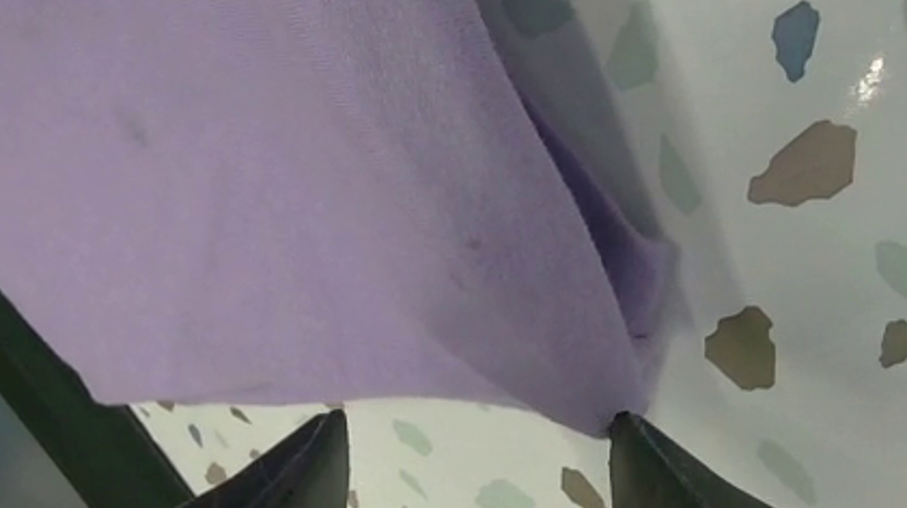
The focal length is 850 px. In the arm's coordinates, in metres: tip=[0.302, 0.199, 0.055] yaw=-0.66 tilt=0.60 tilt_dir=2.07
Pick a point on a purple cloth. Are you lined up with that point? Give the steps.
Purple cloth: at (169, 44)
Going straight down, the gripper lands at: (530, 374)
Error right in the picture ≈ -0.092 m
Error up in the picture ≈ 0.045 m
Picture right, in the arm's axes = (cos(yaw), sin(yaw)) = (cos(-0.66), sin(-0.66)) = (0.790, -0.613)
Picture up, in the arm's axes = (-sin(yaw), cos(yaw)) = (0.613, 0.790)
Move = error right * picture right + error up * picture up = -0.092 * (0.790, -0.613) + 0.045 * (0.613, 0.790) = (-0.045, 0.092) m
New position = tip + move = (0.302, 0.199) + (-0.045, 0.092) = (0.257, 0.291) m
Distance to move = sqrt((-0.045)^2 + 0.092^2) = 0.102 m
Lined up (within 0.02 m)? 0.102 >= 0.02, so no
